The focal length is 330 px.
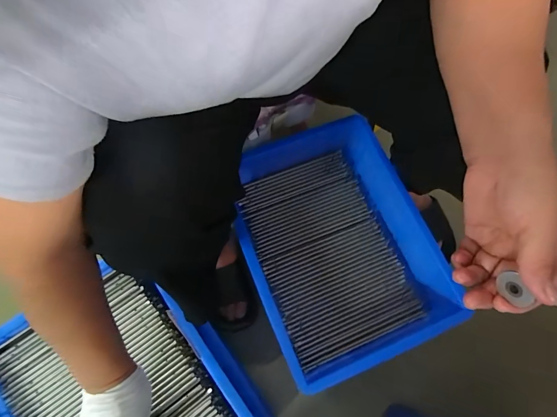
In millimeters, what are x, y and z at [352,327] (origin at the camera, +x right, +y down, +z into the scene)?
(132, 212, 584)

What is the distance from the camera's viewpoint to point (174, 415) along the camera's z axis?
1.629ft

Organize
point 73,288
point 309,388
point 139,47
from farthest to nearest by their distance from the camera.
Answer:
point 309,388 > point 73,288 > point 139,47

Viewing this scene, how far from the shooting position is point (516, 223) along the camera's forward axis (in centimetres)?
25.1

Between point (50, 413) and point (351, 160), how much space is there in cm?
68.1

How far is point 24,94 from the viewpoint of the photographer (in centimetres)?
19.3

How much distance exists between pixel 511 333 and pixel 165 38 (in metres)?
1.335

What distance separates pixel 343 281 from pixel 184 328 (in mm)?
302

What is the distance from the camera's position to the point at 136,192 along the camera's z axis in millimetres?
334

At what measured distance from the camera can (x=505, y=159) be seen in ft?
0.866

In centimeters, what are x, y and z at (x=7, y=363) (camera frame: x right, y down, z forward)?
(-42.4, 24.3, 51.4)

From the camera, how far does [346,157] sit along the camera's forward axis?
0.703 m

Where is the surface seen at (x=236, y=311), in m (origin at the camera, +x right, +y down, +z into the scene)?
(-0.083, 0.204, 0.646)

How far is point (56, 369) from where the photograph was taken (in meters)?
0.519

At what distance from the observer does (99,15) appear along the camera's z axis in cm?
19.0

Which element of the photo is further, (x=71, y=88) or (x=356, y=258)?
(x=356, y=258)

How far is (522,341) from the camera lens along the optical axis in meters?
1.088

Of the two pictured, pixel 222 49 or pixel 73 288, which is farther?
pixel 73 288

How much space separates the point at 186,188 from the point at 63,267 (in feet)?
0.465

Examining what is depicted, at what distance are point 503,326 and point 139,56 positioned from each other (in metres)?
1.341

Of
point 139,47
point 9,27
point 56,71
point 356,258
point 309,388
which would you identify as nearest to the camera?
point 9,27

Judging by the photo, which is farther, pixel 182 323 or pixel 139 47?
pixel 182 323

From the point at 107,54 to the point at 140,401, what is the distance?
425mm
